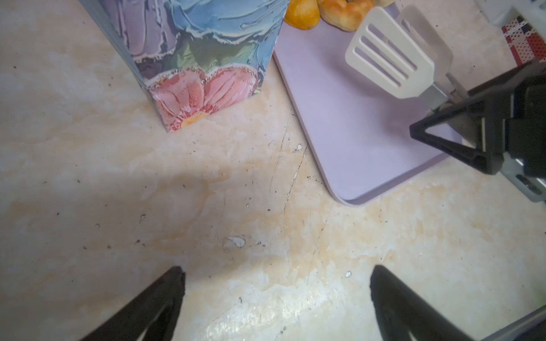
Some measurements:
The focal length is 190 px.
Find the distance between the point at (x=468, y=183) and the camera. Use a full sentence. The depth of the point at (x=468, y=183) is 30.5cm.
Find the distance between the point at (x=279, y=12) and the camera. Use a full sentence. The depth of the point at (x=279, y=12) is 13.5cm.
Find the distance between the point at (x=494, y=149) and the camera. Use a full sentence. The depth of the point at (x=494, y=149) is 15.6cm.
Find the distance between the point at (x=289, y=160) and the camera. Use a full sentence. The depth of the point at (x=289, y=160) is 21.9cm.
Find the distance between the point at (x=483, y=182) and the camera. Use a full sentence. The depth of the point at (x=483, y=182) is 31.7cm.
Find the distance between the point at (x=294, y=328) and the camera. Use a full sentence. The depth of the point at (x=294, y=328) is 18.0cm.
